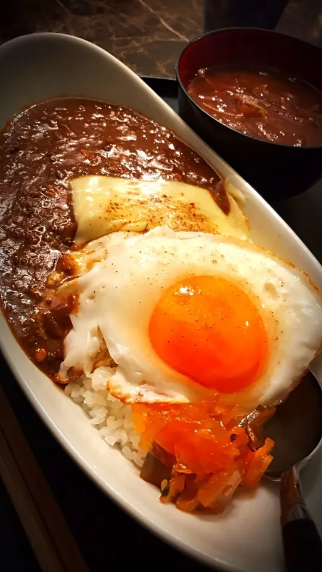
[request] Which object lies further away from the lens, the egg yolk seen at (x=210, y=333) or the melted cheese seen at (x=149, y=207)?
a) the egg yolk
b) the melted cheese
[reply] b
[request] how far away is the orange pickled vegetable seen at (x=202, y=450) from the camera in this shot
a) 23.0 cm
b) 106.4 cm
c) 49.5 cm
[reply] a
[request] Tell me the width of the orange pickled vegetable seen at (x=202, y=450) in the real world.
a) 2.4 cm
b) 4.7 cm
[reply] b
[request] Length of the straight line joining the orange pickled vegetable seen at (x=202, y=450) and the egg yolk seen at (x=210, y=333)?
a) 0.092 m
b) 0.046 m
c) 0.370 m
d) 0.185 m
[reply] b
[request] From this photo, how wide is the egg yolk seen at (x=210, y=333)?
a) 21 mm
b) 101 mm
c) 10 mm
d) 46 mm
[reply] d
